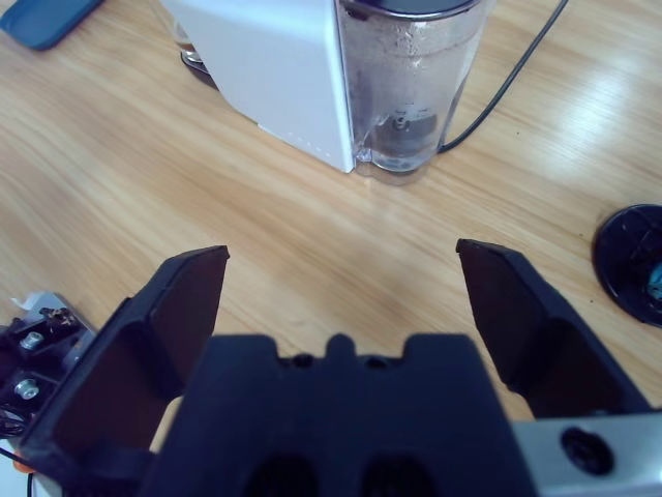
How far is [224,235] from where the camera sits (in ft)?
1.030

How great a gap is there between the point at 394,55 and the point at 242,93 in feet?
0.637

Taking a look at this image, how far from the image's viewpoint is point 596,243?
27.0 cm

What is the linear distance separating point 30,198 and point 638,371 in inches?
25.29

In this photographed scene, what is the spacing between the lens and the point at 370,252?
0.293 metres

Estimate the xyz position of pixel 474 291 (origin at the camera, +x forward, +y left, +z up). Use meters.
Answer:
(0.111, -0.049, -0.010)

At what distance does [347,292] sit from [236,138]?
21.9 cm

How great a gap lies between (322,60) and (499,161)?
0.668ft

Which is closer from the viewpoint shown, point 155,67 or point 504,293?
point 504,293

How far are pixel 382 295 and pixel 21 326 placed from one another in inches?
14.02

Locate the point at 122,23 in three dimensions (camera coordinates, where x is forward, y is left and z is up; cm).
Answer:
(43.2, 31.5, 34.8)

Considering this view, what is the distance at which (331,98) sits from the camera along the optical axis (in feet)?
0.742

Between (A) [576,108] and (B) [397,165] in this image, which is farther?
(A) [576,108]

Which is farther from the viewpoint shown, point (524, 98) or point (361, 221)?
point (524, 98)

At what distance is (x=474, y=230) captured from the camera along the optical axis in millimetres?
288

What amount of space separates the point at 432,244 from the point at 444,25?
0.570 ft

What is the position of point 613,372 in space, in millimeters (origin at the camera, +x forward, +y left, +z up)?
(61, -55, -22)

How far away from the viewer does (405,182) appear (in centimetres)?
30.6

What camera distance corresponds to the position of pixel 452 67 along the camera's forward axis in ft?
0.615

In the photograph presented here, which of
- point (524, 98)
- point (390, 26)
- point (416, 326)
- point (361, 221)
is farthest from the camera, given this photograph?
point (524, 98)

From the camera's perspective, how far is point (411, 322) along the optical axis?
0.270m

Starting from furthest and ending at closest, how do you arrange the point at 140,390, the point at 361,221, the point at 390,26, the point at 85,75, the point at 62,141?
the point at 85,75 > the point at 62,141 > the point at 361,221 > the point at 390,26 > the point at 140,390

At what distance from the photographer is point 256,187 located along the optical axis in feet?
1.072
